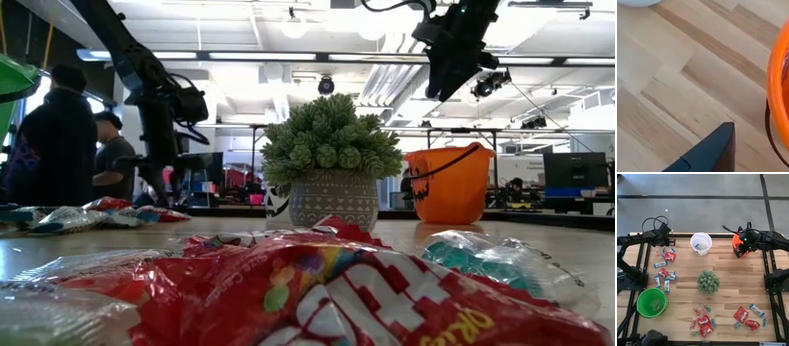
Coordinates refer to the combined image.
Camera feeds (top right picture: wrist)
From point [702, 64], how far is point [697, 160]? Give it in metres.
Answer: 0.275 metres.
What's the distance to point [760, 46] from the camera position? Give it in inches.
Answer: 13.3 inches.
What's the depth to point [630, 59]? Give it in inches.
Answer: 14.1 inches.
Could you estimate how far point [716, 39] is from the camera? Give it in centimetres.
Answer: 34.8 centimetres.
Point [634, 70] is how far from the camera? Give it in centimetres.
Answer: 35.5 centimetres.
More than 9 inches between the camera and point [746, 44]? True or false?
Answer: True.
